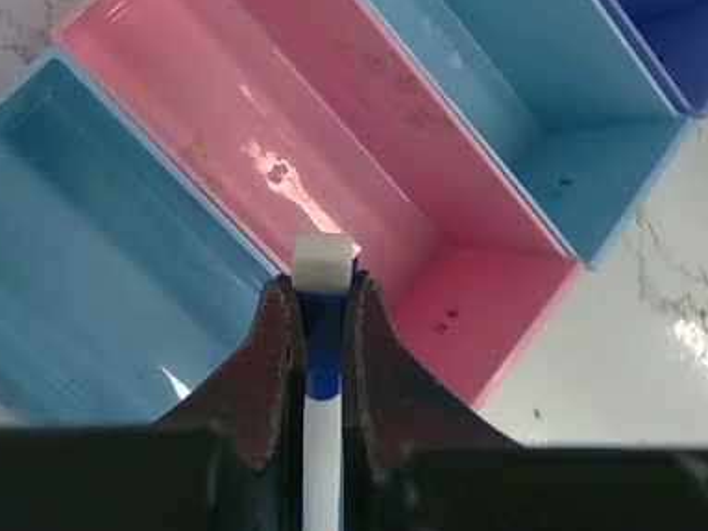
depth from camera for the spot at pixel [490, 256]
11.1 in
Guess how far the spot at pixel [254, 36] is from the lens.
10.4 in
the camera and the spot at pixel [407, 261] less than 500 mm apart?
yes
